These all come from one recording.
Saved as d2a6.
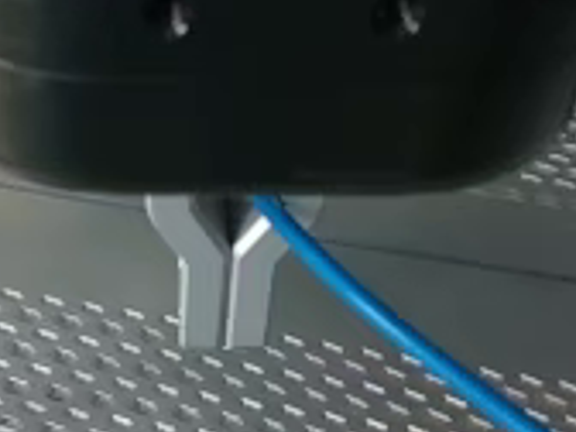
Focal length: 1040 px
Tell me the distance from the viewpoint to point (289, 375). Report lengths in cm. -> 50.6
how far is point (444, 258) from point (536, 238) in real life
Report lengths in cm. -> 6.0
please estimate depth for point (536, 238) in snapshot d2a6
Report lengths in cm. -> 60.2
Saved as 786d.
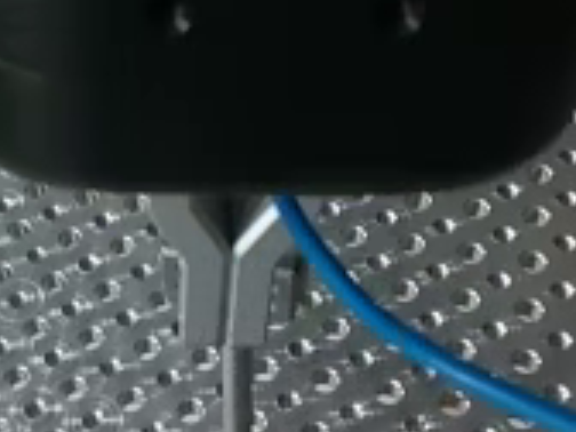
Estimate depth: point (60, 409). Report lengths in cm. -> 32.9
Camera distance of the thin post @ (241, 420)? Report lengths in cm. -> 27.8
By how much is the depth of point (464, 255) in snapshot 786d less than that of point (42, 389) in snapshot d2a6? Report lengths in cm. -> 9.3
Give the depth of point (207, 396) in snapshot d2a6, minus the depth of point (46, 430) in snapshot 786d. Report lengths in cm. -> 16.1
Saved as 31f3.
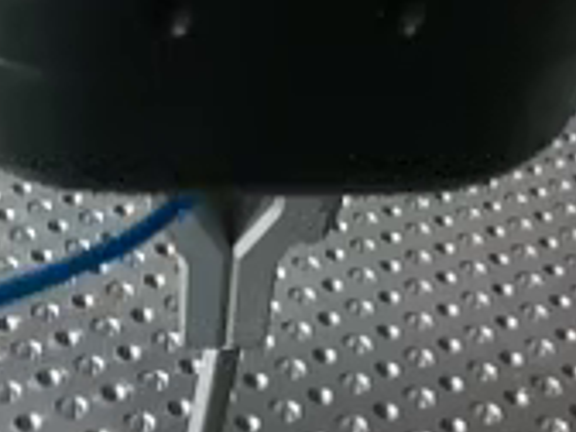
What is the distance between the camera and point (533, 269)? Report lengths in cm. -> 40.2
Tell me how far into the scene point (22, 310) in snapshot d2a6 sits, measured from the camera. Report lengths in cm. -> 49.0
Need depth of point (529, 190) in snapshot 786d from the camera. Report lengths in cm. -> 38.8
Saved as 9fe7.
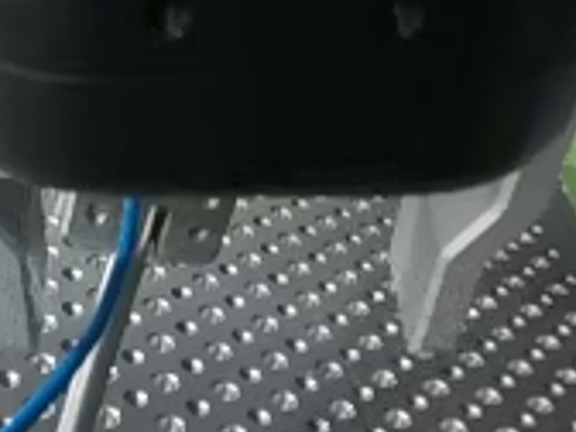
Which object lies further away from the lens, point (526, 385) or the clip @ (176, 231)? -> point (526, 385)
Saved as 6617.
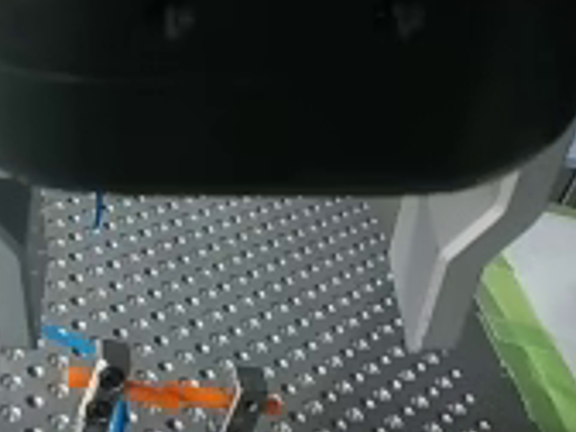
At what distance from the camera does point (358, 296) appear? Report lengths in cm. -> 58.8
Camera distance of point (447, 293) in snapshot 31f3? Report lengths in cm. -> 37.8
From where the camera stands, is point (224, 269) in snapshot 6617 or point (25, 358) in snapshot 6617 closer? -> point (25, 358) in snapshot 6617
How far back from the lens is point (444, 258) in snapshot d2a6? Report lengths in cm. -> 57.6
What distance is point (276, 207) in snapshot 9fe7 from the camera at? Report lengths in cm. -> 44.7
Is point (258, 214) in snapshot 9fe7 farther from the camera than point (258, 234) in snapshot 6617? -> no
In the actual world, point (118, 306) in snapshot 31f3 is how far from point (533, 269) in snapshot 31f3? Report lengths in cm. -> 16.0
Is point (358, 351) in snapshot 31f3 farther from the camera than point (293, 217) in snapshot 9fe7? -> no
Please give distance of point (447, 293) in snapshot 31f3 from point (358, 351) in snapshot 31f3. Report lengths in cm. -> 4.8
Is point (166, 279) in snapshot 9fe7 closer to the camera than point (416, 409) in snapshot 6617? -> yes
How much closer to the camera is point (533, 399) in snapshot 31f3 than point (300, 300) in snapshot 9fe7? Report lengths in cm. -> 6.0
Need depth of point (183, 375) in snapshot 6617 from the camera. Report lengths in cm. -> 46.4
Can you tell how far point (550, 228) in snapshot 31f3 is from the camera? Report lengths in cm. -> 43.2
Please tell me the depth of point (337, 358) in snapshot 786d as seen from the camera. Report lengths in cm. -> 34.3
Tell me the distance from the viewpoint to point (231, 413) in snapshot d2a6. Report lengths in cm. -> 48.2
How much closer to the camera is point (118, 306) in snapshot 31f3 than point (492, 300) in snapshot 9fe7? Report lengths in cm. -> 10.5
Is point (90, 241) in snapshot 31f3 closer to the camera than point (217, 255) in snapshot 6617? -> yes
